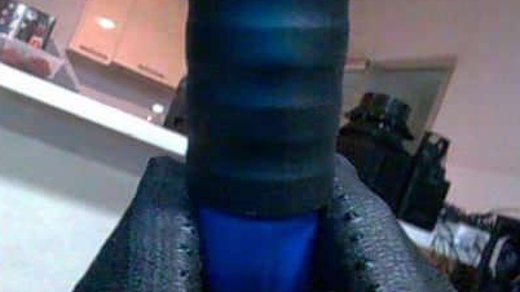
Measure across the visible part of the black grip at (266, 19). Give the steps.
True size ~ 2.1 cm
Edges: (189, 18), (347, 22)
Apparent size = sqrt((347 - 189)**2 + (22 - 18)**2) = 158 px
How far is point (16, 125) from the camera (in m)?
1.060
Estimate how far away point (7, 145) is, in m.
1.059
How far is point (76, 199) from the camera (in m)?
1.119
